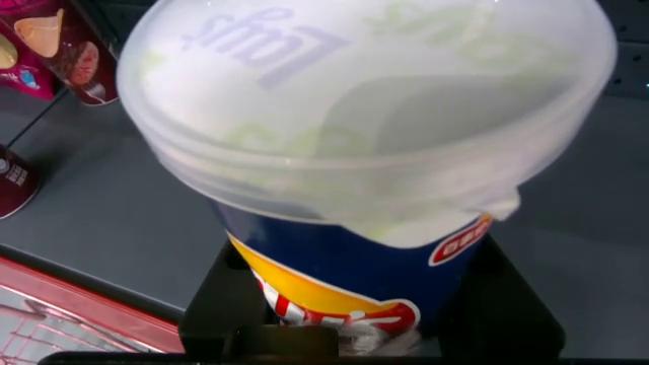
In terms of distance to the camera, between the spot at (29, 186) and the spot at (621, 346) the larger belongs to the spot at (29, 186).
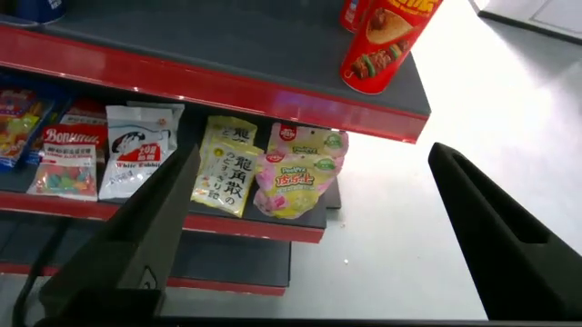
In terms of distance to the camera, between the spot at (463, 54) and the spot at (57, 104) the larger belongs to the spot at (463, 54).
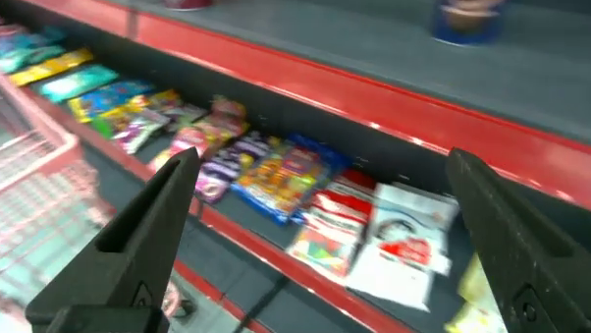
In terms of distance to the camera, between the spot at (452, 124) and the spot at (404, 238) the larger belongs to the spot at (404, 238).
